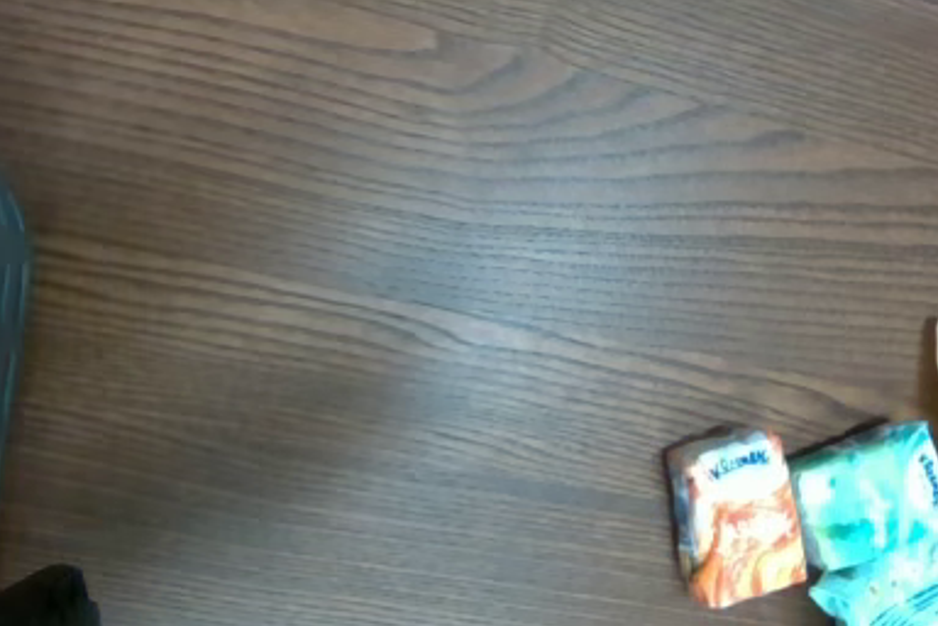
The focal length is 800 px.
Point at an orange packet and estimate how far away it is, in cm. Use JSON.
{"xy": [738, 514], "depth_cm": 36.3}
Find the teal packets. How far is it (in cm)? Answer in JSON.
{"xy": [885, 553], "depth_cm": 38.0}
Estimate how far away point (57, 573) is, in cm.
9.0
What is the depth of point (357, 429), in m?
0.357
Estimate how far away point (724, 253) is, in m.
0.390
